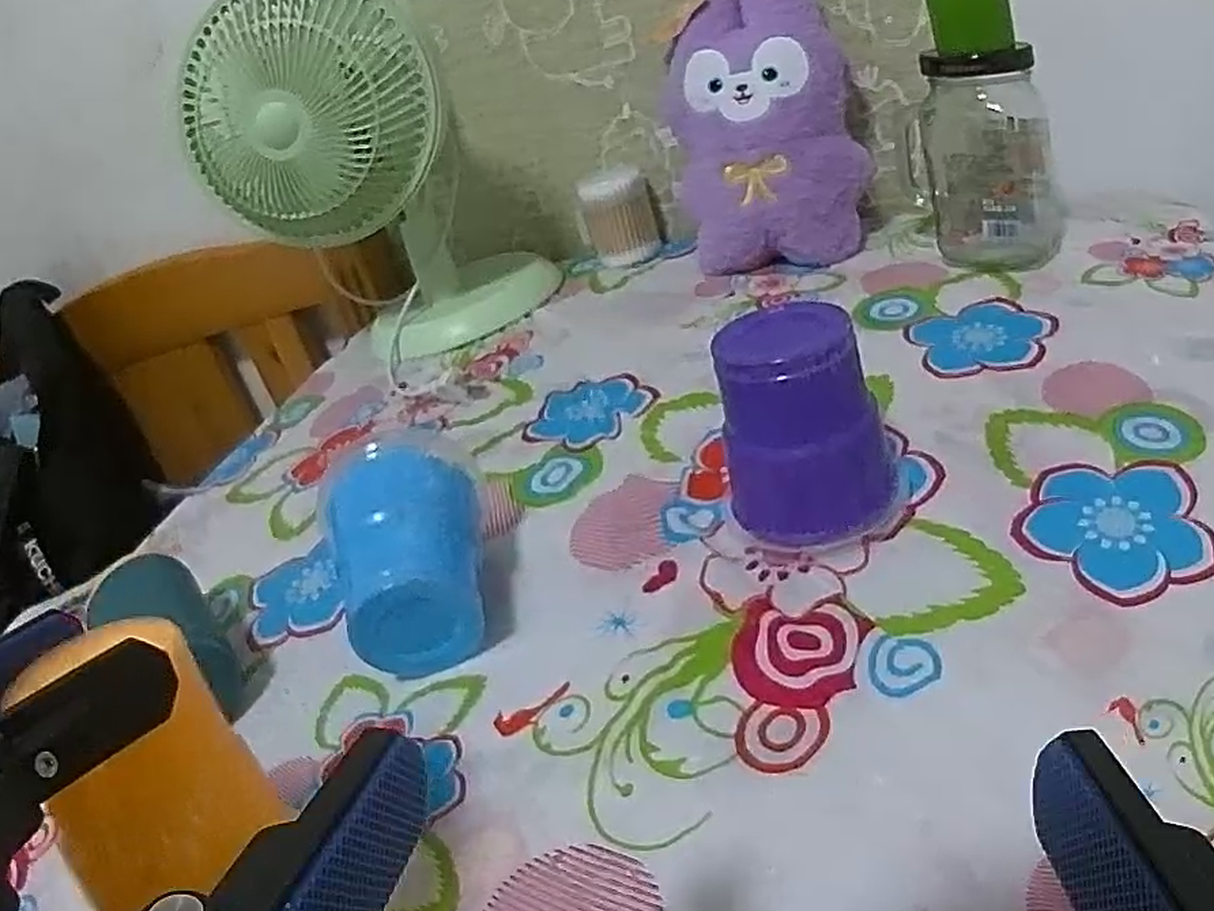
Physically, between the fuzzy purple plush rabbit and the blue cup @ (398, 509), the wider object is the fuzzy purple plush rabbit.
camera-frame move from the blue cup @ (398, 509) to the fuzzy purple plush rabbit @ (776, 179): 0.159 m right, 0.225 m up and 0.233 m forward
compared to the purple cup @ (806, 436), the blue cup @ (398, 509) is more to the left in this shot.
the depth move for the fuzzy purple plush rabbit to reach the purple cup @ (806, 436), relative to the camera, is closer
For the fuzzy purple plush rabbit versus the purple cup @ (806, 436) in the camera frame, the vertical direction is up.
